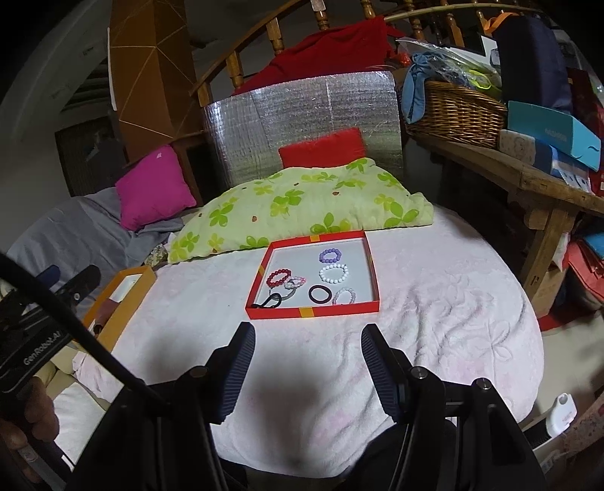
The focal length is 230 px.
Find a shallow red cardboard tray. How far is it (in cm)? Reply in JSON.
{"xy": [288, 312], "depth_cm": 44.0}
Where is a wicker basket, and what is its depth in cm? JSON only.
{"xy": [462, 115], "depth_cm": 50.7}
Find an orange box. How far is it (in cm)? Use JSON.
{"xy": [131, 302], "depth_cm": 56.2}
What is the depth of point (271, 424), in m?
0.29
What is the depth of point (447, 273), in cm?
46.5
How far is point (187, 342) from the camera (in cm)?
44.1
